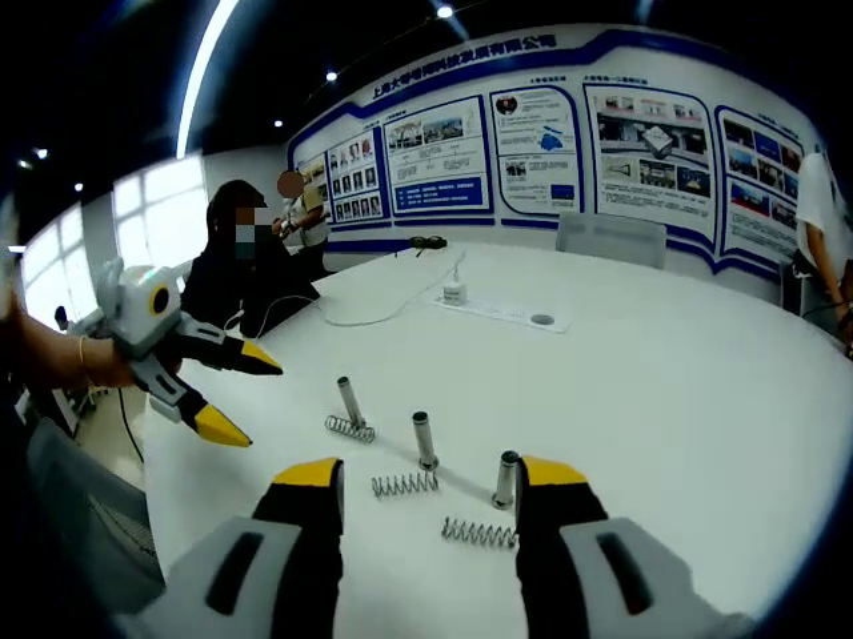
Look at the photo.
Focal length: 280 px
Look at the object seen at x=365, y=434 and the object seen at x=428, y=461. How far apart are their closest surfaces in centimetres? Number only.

5.7

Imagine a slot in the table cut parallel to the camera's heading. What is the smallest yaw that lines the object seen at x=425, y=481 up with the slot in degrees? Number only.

87

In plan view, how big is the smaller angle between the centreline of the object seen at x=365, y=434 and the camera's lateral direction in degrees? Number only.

24

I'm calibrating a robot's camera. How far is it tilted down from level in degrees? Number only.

24

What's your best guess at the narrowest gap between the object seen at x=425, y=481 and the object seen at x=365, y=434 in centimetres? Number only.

4.7

